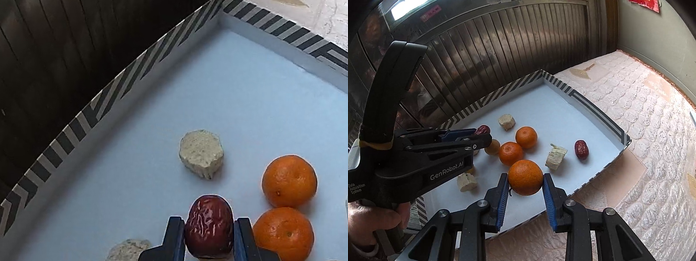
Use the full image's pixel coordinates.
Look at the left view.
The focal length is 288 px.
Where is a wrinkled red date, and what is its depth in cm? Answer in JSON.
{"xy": [210, 231], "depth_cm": 11.4}
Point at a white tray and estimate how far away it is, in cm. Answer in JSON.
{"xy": [99, 109], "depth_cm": 16.4}
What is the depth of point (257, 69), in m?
0.221
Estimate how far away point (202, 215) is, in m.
0.118
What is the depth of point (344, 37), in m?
0.258
